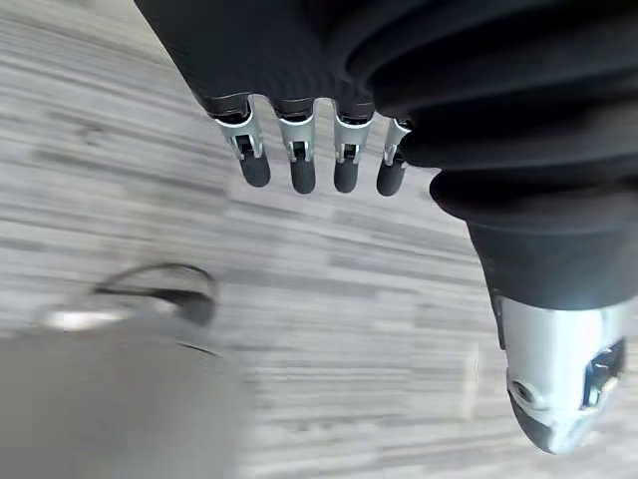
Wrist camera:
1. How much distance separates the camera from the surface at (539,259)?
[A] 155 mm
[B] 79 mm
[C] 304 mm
B
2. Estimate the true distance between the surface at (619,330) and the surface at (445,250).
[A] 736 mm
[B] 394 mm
A
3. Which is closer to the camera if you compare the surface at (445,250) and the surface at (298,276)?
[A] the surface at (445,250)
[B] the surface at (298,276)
B
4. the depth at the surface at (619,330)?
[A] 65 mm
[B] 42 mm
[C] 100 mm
C
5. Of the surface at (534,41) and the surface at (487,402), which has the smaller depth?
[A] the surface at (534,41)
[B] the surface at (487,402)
A
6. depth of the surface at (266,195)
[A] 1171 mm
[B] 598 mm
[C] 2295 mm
B
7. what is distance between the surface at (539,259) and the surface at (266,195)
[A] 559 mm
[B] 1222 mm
A
